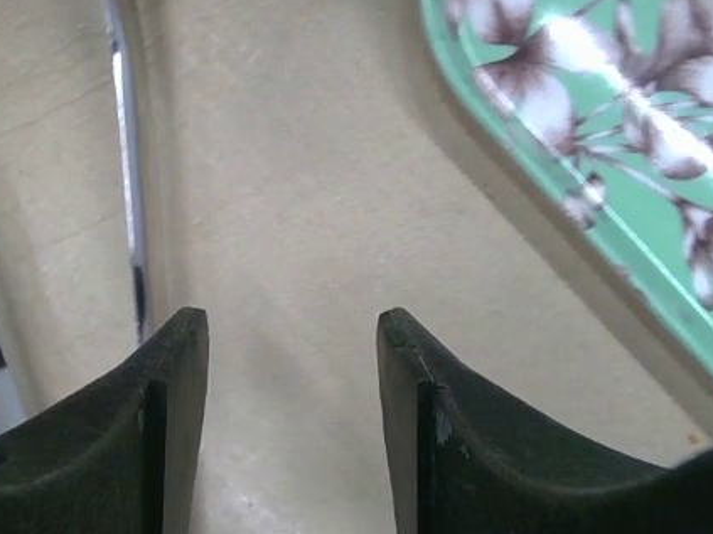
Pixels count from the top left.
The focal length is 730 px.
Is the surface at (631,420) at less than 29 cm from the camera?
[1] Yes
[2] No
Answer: 1
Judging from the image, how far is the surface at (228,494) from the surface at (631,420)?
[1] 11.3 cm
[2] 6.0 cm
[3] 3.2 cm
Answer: 1
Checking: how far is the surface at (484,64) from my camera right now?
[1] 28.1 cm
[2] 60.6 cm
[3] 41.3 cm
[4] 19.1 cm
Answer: 4
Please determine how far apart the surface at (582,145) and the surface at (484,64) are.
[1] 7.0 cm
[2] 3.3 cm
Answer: 2
